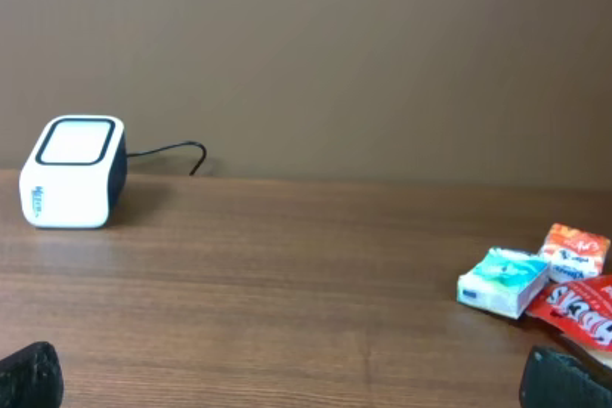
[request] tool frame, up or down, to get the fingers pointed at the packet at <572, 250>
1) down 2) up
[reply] 1
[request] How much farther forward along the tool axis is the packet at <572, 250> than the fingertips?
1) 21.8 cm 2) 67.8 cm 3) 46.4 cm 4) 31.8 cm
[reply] 4
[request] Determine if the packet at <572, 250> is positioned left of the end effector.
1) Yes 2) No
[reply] 2
